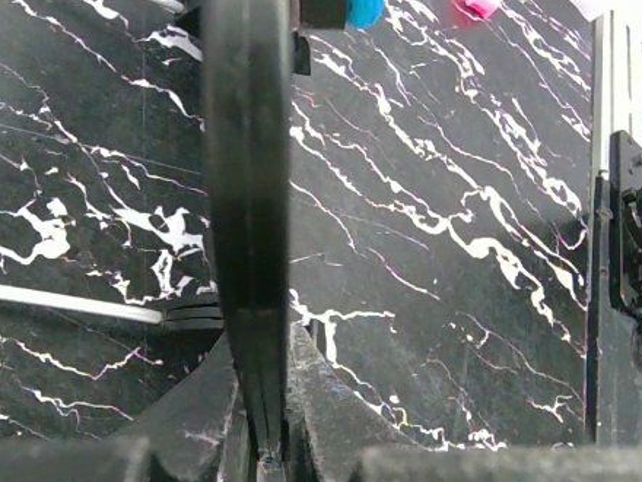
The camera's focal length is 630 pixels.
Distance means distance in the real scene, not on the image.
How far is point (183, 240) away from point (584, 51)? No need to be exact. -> 0.51 meters
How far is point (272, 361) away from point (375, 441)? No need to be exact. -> 0.02 meters
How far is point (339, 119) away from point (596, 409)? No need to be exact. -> 0.24 meters
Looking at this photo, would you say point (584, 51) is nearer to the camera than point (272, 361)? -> no
